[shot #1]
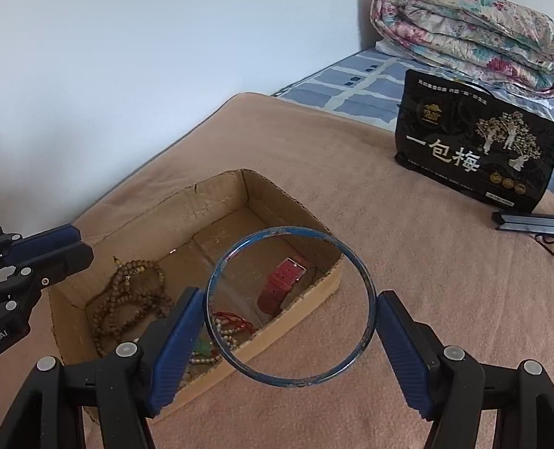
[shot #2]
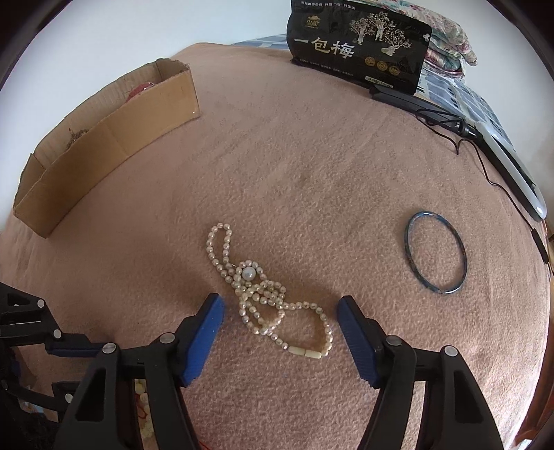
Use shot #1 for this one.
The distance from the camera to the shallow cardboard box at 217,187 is 333 millimetres.
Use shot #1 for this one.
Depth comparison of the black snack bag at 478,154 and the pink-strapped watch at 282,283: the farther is the black snack bag.
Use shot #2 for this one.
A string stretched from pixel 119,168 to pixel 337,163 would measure 220 millimetres.
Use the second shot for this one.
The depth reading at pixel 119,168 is 171 millimetres.
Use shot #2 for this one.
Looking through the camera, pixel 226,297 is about 121 millimetres away.
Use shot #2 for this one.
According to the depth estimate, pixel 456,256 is 132 millimetres from the camera.
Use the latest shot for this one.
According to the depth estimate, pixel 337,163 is 170 millimetres from the camera.
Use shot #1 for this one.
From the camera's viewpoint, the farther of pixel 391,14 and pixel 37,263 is pixel 391,14.
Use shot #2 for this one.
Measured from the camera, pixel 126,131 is 151 millimetres away.
